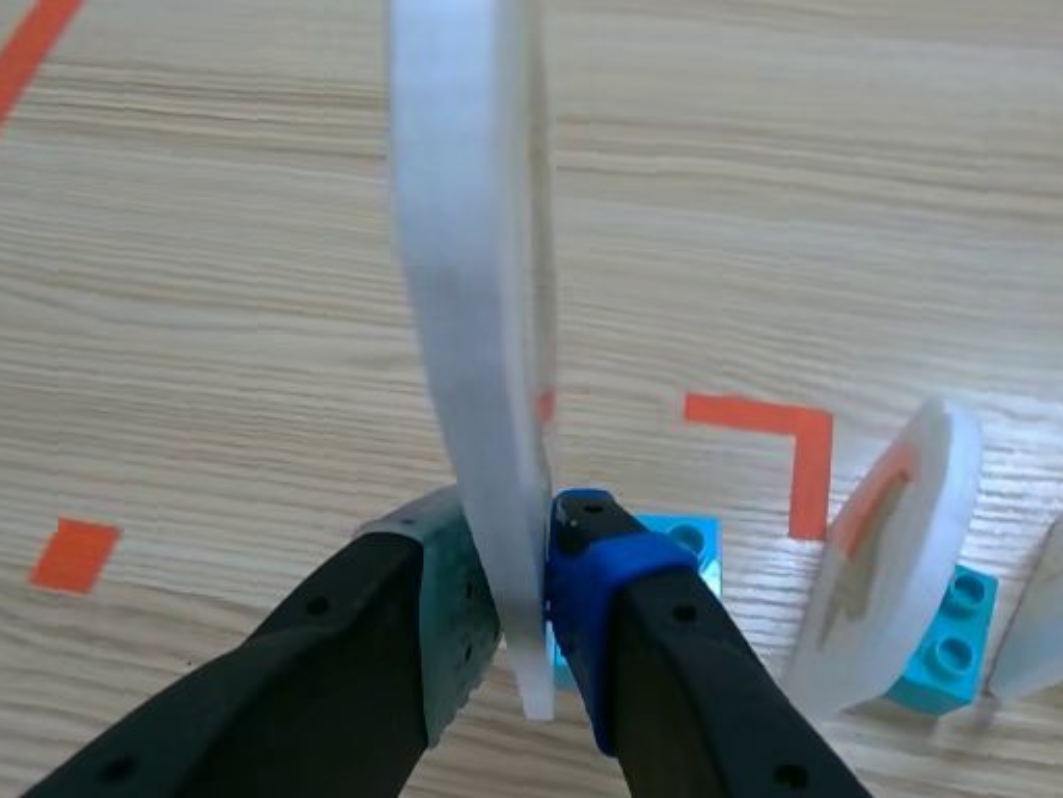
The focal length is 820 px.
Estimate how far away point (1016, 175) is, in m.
0.268
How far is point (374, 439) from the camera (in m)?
0.236
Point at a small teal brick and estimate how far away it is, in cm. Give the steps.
Position in the image: (937, 684)
Edges: (921, 712), (994, 579)
Apparent size = sqrt((994 - 921)^2 + (712 - 579)^2) = 152 px
Physical size: about 3.5 cm
Distance from the camera = focal length * physical size / apparent size = 820 * 3.5 / 152 = 18.9 cm
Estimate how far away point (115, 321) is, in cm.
25.7
